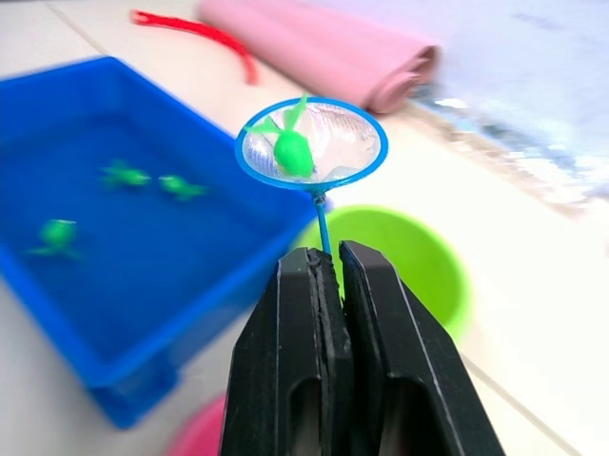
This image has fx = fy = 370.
how far away is the spot at (524, 116) from the camera in this shot
Measure in cm.
49.8
In three-dimensional space, how far apart are the spot at (432, 73) and the green fish at (290, 150)? Measure in cm.
45.6
Need depth of the green fish at (290, 150) from the camera. Measure in cm.
18.0
distance camera the spot at (150, 167)
Measure in cm.
36.3
